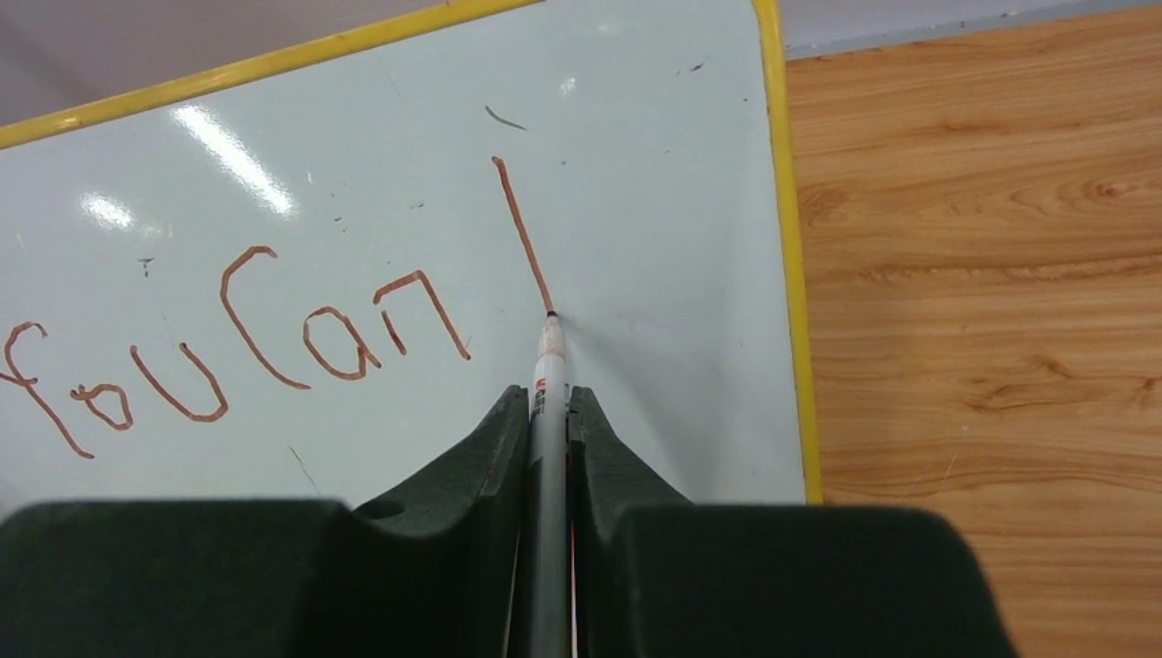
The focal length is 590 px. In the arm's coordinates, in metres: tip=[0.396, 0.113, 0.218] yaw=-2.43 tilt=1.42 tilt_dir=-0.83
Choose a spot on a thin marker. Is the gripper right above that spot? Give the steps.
Thin marker: pixel (552, 377)
Spot straight below the gripper: (553, 403)
Error right in the picture ≈ 0.000 m
Error up in the picture ≈ 0.006 m
Picture right, in the arm's axes = (cos(yaw), sin(yaw)) = (cos(-2.43), sin(-2.43)) = (-0.757, -0.653)
Picture up, in the arm's axes = (-sin(yaw), cos(yaw)) = (0.653, -0.757)
Move = error right * picture right + error up * picture up = 0.000 * (-0.757, -0.653) + 0.006 * (0.653, -0.757) = (0.004, -0.005) m
New position = tip + move = (0.396, 0.113) + (0.004, -0.005) = (0.400, 0.108) m
Length of the move = sqrt(0.004^2 + (-0.005)^2) = 0.006 m
Lined up (within 0.02 m)? 0.006 < 0.02, so yes
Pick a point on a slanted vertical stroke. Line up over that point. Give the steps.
Slanted vertical stroke: pixel (522, 233)
Spot straight below the gripper: (553, 403)
Error right in the picture ≈ -0.011 m
Error up in the picture ≈ 0.058 m
Picture right, in the arm's axes = (cos(yaw), sin(yaw)) = (cos(-2.43), sin(-2.43)) = (-0.757, -0.653)
Picture up, in the arm's axes = (-sin(yaw), cos(yaw)) = (0.653, -0.757)
Move = error right * picture right + error up * picture up = -0.011 * (-0.757, -0.653) + 0.058 * (0.653, -0.757) = (0.046, -0.037) m
New position = tip + move = (0.396, 0.113) + (0.046, -0.037) = (0.442, 0.076) m
Length of the move = sqrt(0.046^2 + (-0.037)^2) = 0.059 m
Lined up before moving (within 0.02 m)? 0.059 >= 0.02, so no
